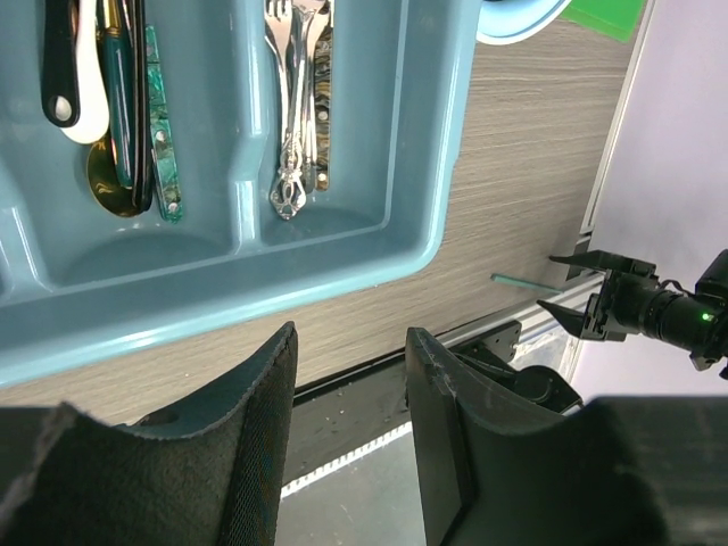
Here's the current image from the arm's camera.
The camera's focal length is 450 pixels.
Please report the distance between the lens and pixel (537, 296). Answer in centimeters.

63.9 cm.

Pixel (397, 449) is how far from the camera? Answer in centimeters.

59.7 cm.

Find the depth of pixel (34, 112). Answer in centimeters.

23.2 cm.

Pixel (10, 221) — depth? Answer in centimeters.

21.3 cm.

